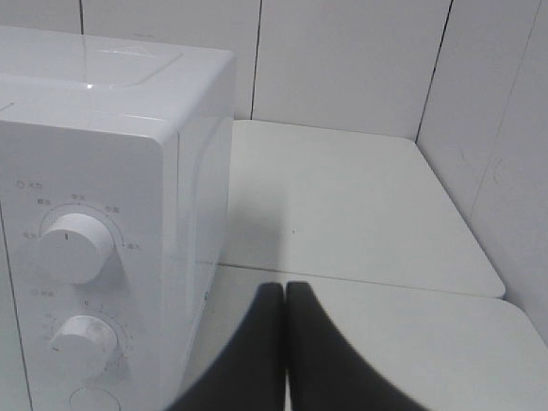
Need the camera-distance difference: point [83, 196] minus point [307, 339]. Reply in plain English.
I'd say 175 millimeters.
Point [282, 75] or point [44, 346], farther from camera? Reply in plain English.
Point [282, 75] is more distant.
Point [368, 44] — depth? Reply in plain English.
Maybe 955 millimeters.
Point [205, 400] vs point [102, 287]: is the first one nearer the camera? Answer yes or no.
yes
Give me the direct distance from point [282, 75] to point [44, 346]. Reply in plain English.
My estimate is 790 millimeters.
